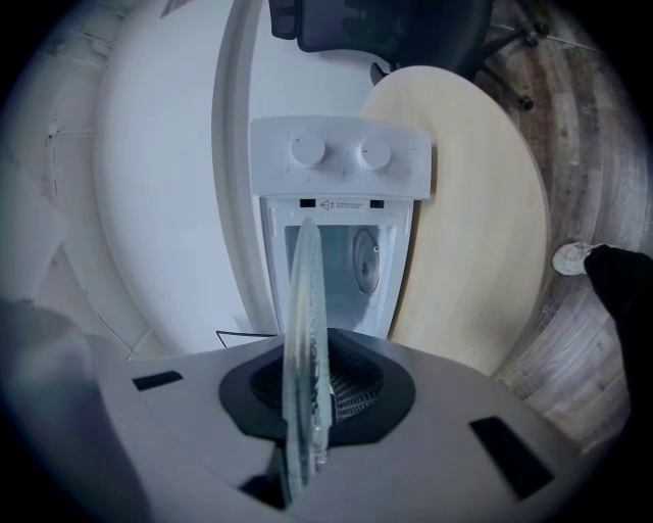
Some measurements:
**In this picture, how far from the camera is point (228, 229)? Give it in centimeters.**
84.8 cm

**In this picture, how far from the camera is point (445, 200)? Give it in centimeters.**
17.9 cm

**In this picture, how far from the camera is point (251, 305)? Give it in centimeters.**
118.6 cm

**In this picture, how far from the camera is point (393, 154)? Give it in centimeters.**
16.4 cm

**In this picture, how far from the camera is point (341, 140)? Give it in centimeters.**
15.4 cm

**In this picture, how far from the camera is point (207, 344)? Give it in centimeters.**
126.2 cm

